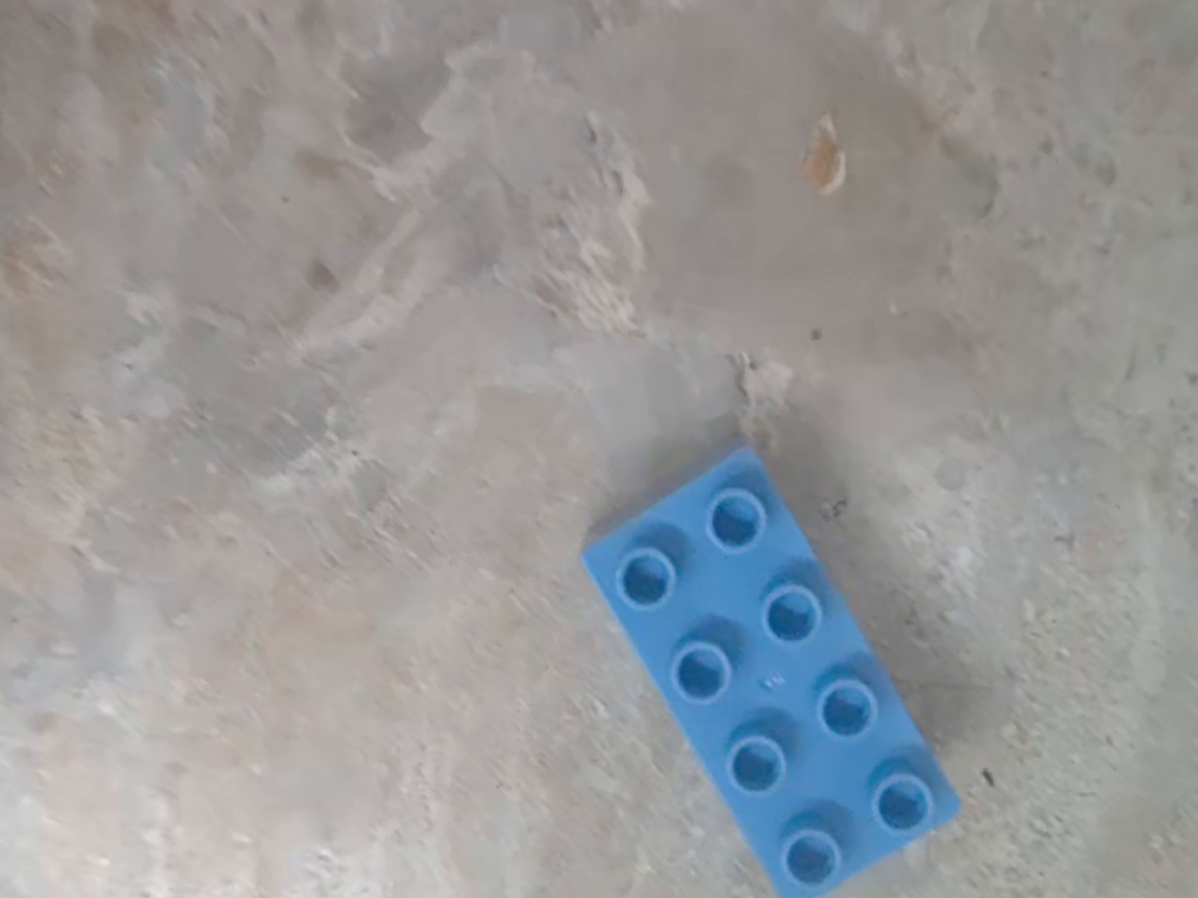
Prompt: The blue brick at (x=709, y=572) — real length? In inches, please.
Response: 2.5

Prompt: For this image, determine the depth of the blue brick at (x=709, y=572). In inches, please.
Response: 7.3

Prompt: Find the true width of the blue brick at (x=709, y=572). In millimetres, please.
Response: 32

